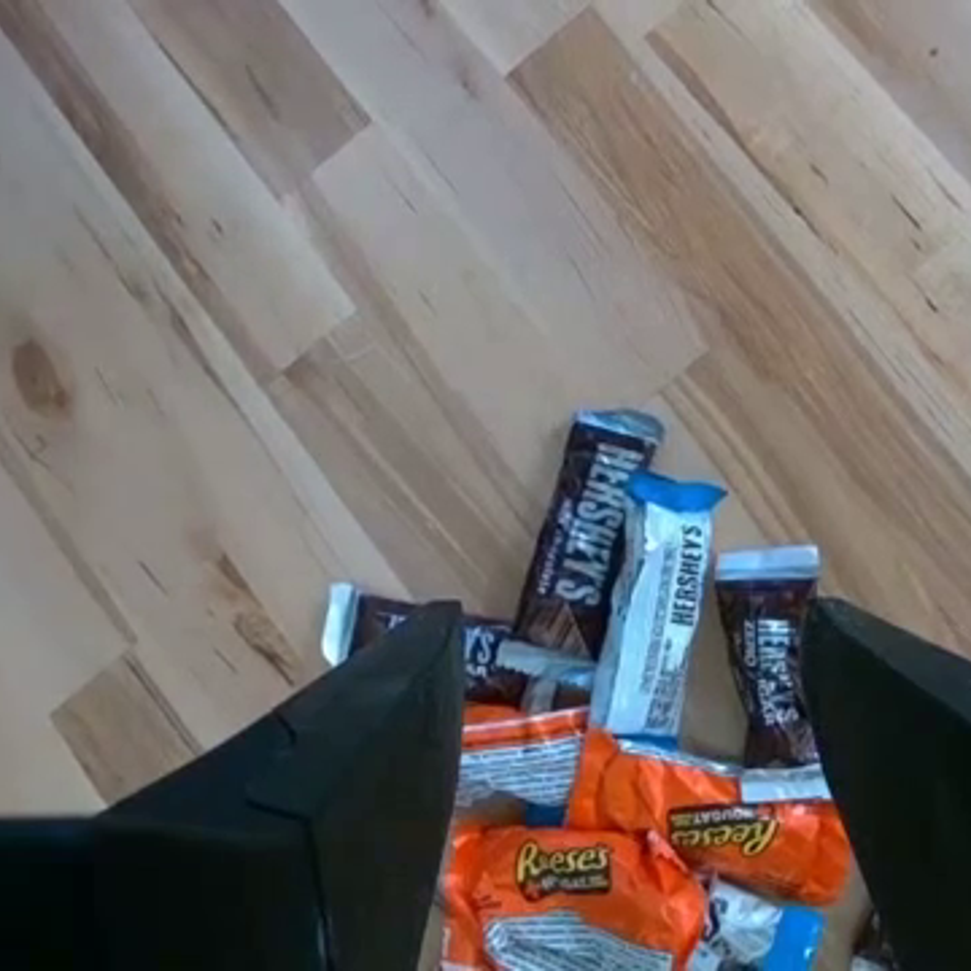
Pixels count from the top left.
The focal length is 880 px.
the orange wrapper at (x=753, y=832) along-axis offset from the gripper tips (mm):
110
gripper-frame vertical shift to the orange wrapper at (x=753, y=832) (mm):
down: 129
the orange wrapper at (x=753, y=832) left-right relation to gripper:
right
